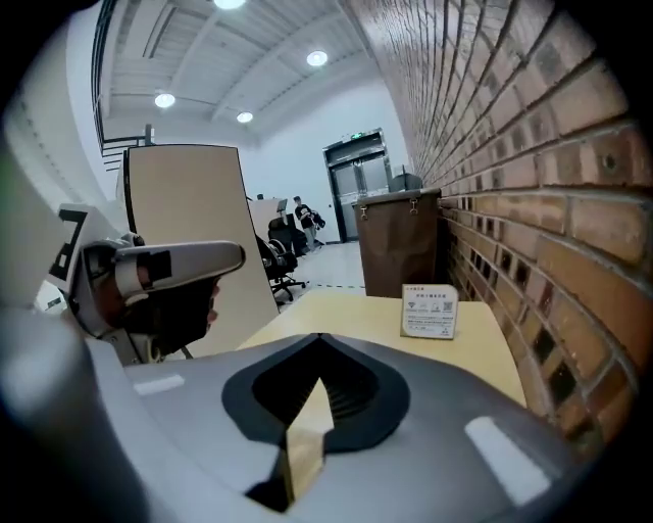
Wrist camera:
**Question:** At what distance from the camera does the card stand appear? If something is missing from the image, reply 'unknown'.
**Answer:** Approx. 0.28 metres

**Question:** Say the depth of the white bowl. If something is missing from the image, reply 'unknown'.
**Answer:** unknown

